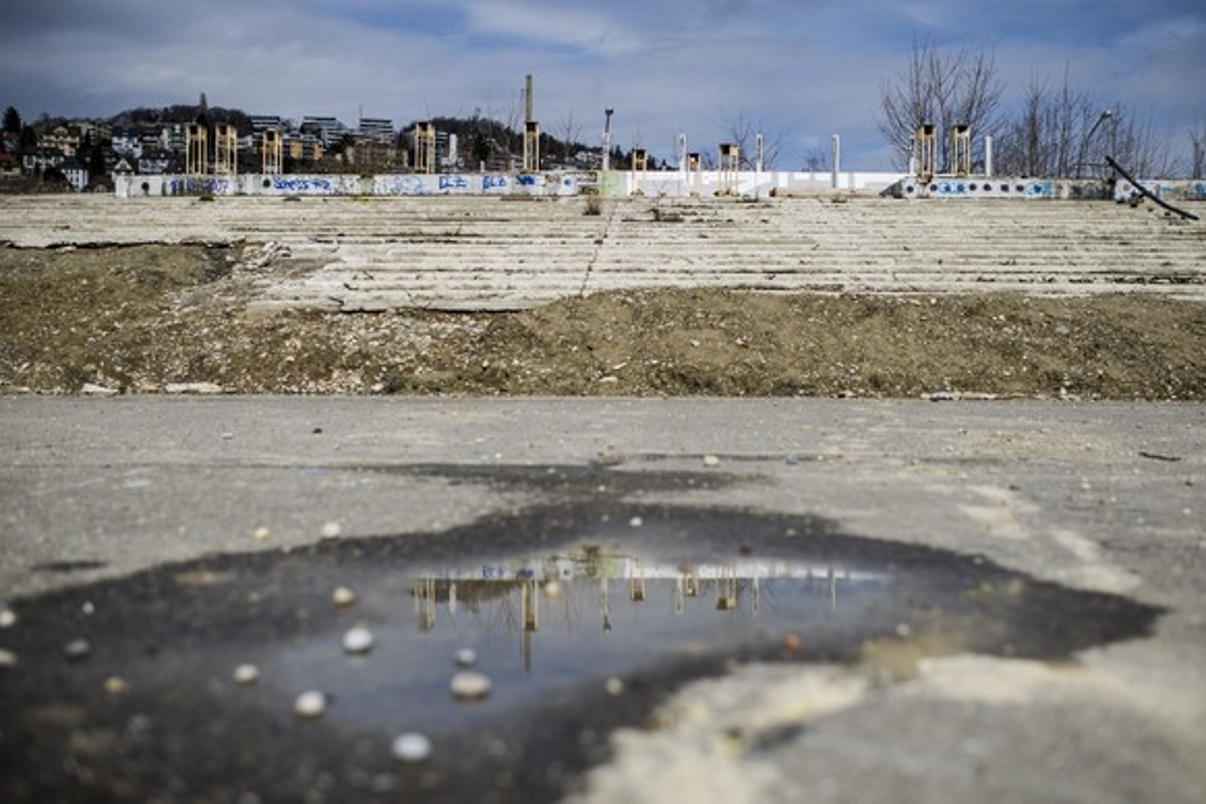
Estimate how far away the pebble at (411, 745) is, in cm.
237.1
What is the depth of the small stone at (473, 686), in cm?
274.6
